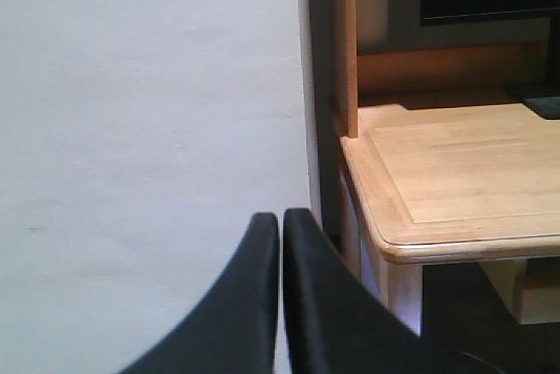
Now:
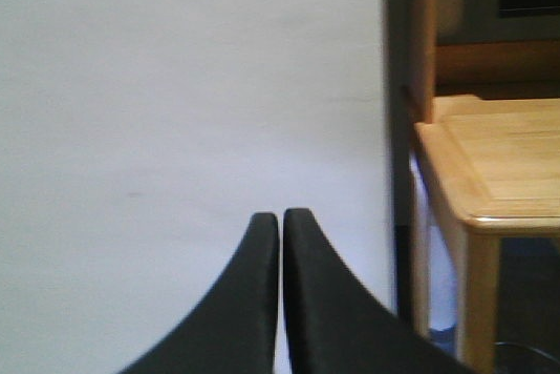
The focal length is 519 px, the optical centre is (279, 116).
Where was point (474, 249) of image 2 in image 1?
[395, 279]
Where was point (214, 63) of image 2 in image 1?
[122, 80]
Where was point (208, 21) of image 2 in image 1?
[112, 35]
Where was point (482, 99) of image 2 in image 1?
[407, 109]
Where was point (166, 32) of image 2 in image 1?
[65, 47]
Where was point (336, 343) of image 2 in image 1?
on the gripper
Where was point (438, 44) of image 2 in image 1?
[361, 54]
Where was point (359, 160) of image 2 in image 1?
[284, 178]
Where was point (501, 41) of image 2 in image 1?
[425, 48]
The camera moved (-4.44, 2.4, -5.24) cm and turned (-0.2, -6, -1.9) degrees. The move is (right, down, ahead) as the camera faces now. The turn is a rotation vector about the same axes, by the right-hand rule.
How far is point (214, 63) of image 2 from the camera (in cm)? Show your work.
Match in image 1: (122, 80)
Lens distortion: small
Without the rotation = (122, 80) rotated by (0.2, 6, 1.9) degrees = (181, 75)
Disparity in x = 181 - 214 = -33 px
Pixels from centre = 181 - 279 = -98 px
Depth = (focal length * move right - pixels from centre * move ahead) / disparity = (519 * (-4.44) - (-98) * (-5.24)) / (-33) = (-2304.36 - 513.52) / (-33) = -2817.88 / (-33) = 85.4 cm
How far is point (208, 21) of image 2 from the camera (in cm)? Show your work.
Match in image 1: (112, 35)
Lens distortion: small
Without the rotation = (112, 35) rotated by (0.2, 6, 1.9) degrees = (173, 31)
Disparity in x = 173 - 208 = -35 px
Pixels from centre = 173 - 279 = -106 px
Depth = (focal length * move right - pixels from centre * move ahead) / disparity = (519 * (-4.44) - (-106) * (-5.24)) / (-35) = (-2304.36 - 555.44) / (-35) = -2859.8 / (-35) = 81.7 cm
